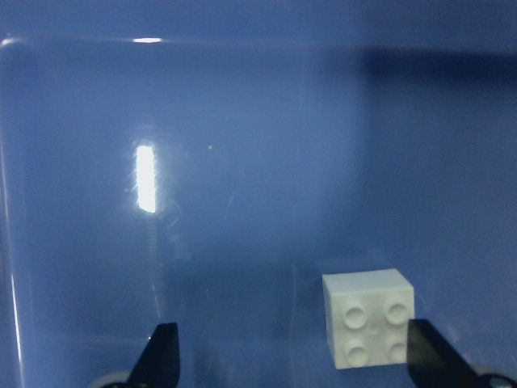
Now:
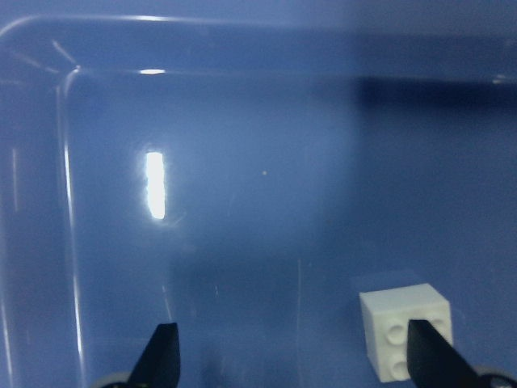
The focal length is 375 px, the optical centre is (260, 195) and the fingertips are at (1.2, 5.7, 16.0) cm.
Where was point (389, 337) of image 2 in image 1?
[347, 320]
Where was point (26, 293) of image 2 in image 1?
out of view
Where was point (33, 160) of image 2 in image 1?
out of view
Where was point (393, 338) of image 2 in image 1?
[352, 321]
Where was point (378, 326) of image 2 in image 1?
[336, 308]
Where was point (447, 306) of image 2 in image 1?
[412, 291]
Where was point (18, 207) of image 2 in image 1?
out of view
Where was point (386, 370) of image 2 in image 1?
[342, 356]
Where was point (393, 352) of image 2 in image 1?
[350, 336]
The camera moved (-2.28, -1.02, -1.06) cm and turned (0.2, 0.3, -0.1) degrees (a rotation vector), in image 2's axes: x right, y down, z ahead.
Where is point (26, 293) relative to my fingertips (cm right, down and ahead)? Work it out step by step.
Match in image 1: out of view, so can't triangulate
Depth ≈ 15.6 cm
Right of the camera = (x − centre x) × depth / focal length = (26 − 260) × 15.6 / 375 = -9.7 cm
Down from the camera = (y − centre y) × depth / focal length = (293 − 195) × 15.6 / 375 = 4.1 cm
Offset = (right, down, depth) − fingertips = (-9.7, 4.1, 15.6) − (1.2, 5.7, 16.0) = (-10.9, -1.6, -0.4) cm
Between the fingers? no
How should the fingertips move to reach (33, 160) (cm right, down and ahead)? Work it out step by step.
Match in image 1: out of view, so can't triangulate
Depth ≈ 15.2 cm
Right of the camera = (x − centre x) × depth / focal length = (33 − 260) × 15.2 / 375 = -9.2 cm
Down from the camera = (y − centre y) × depth / focal length = (160 − 195) × 15.2 / 375 = -1.4 cm
Offset = (right, down, depth) − fingertips = (-9.2, -1.4, 15.2) − (1.2, 5.7, 16.0) = (-10.4, -7.1, -0.8) cm
Between the fingers? no
